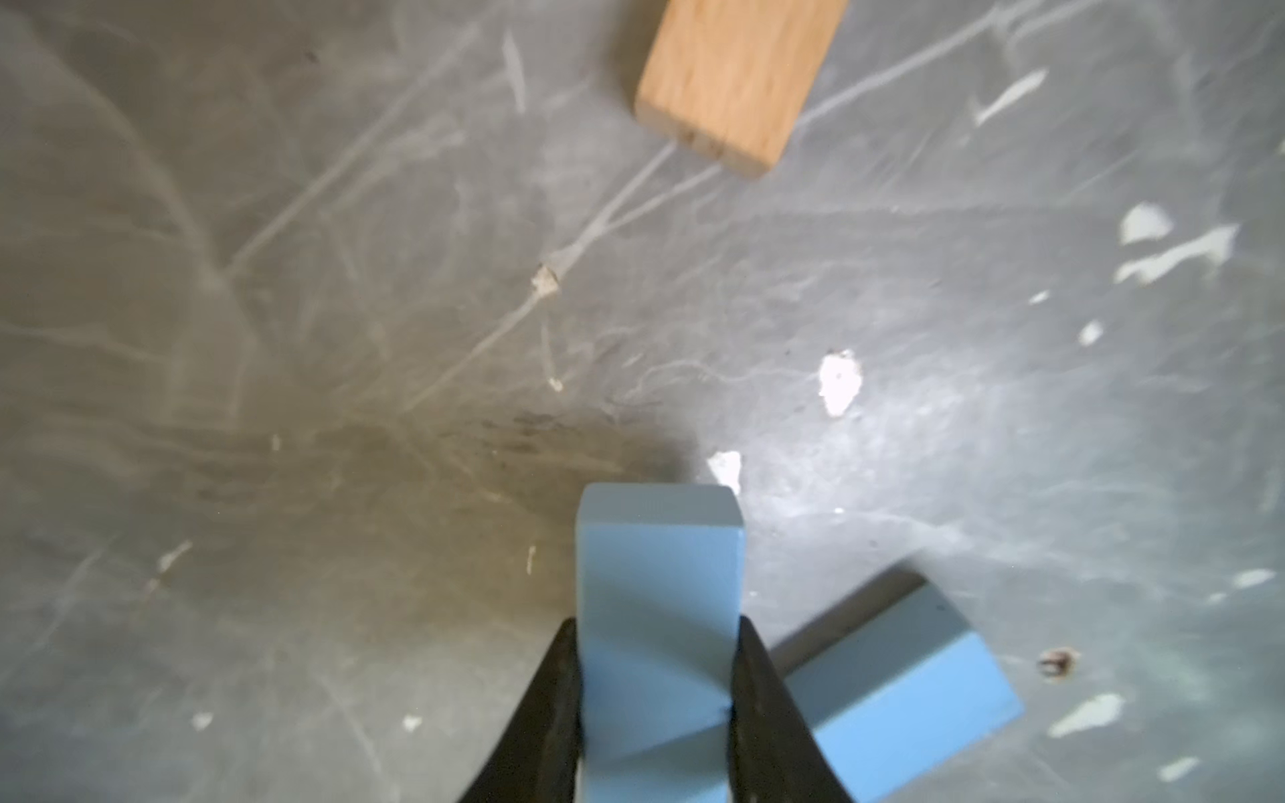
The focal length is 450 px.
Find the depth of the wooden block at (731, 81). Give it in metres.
0.068 metres
